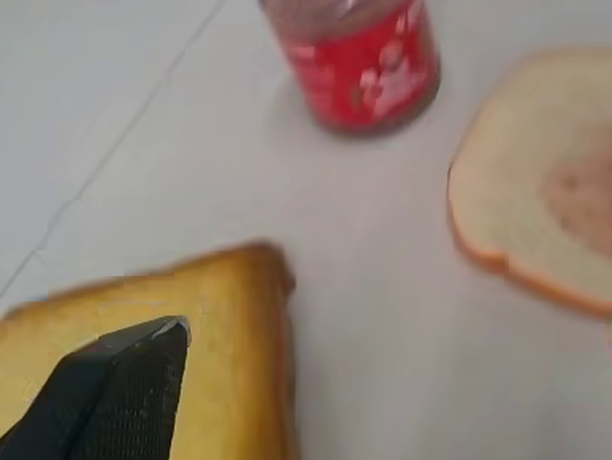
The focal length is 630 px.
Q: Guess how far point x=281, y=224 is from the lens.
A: Looks like 23.8 cm.
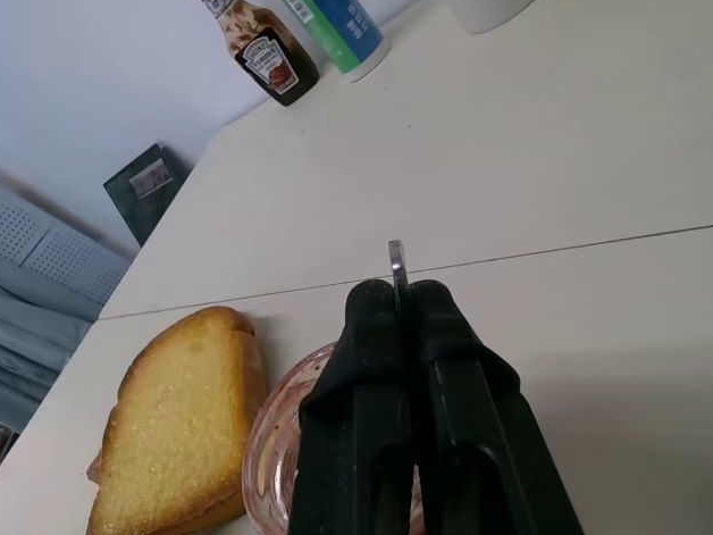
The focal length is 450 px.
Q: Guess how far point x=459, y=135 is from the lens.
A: Looks like 31.2 cm.
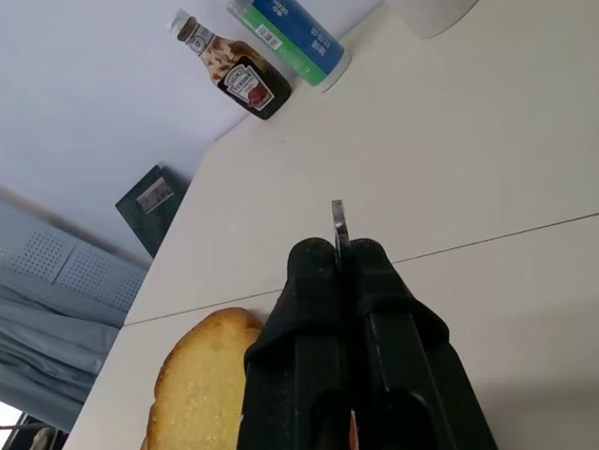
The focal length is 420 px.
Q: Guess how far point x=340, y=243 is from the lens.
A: Looks like 9.5 cm.
